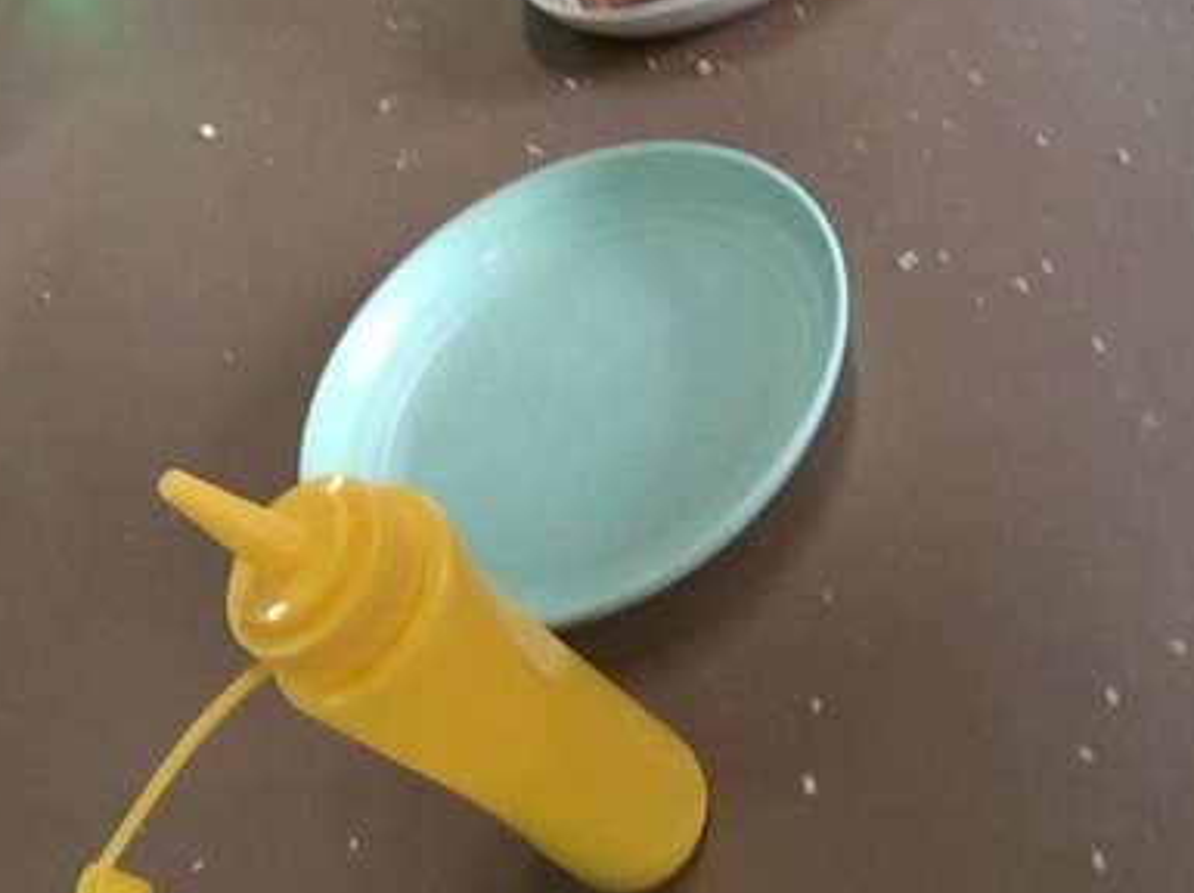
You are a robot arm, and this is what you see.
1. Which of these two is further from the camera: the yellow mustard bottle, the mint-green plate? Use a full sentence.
Of the yellow mustard bottle and the mint-green plate, the one sitting further away is the mint-green plate.
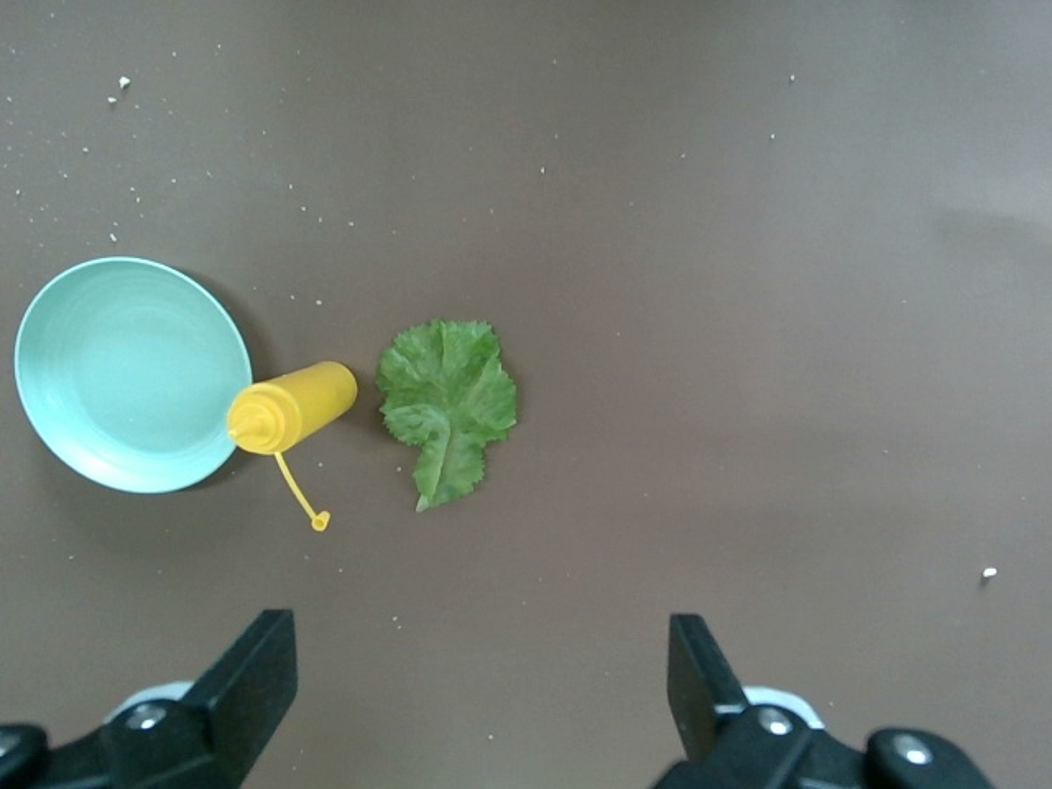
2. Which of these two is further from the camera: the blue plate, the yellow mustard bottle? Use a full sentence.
Of the blue plate and the yellow mustard bottle, the one sitting further away is the blue plate.
